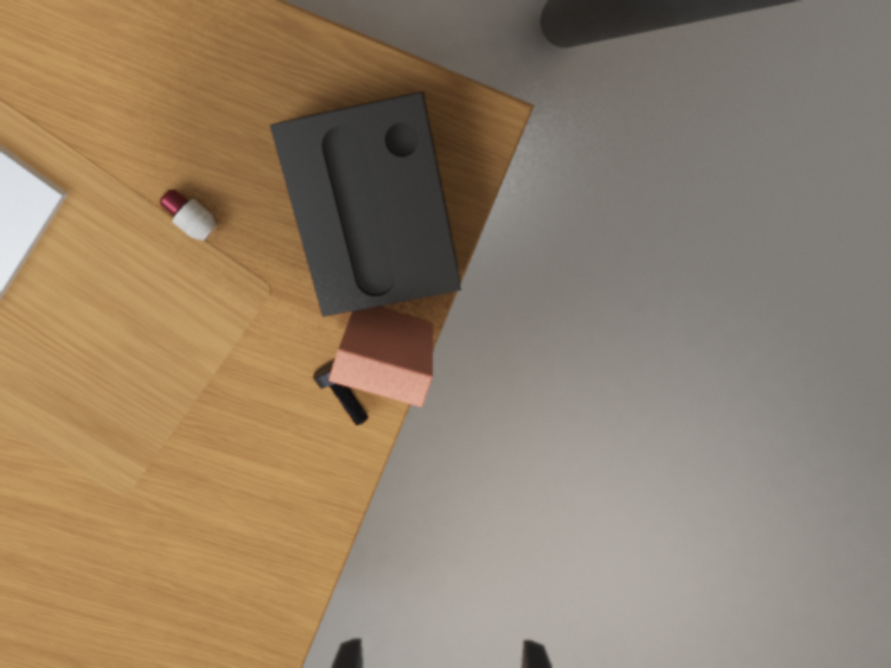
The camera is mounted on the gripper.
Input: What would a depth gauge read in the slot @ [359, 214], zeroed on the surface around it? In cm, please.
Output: 0.6
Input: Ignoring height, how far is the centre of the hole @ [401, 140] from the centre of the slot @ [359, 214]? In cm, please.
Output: 4.9
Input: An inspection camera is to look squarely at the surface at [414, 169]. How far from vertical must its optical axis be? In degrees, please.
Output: 0
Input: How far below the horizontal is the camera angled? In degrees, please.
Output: 70
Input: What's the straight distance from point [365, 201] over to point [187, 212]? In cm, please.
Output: 11.4
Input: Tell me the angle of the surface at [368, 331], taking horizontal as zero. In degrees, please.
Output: 90
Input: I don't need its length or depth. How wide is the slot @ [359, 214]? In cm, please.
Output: 2.4
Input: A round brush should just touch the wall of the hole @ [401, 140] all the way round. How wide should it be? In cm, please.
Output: 1.9
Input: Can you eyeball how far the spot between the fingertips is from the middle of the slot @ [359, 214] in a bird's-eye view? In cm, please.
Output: 5.3
